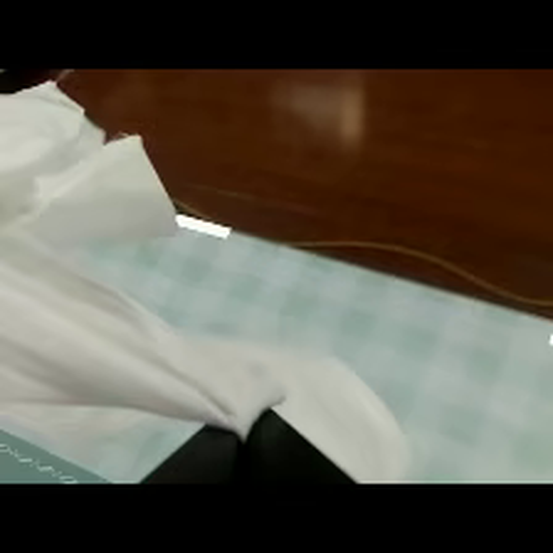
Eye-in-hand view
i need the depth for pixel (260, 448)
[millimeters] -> Approx. 162mm
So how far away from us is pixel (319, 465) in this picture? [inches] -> Approx. 5.6in
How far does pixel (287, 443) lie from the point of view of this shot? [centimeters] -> Approx. 15.6cm
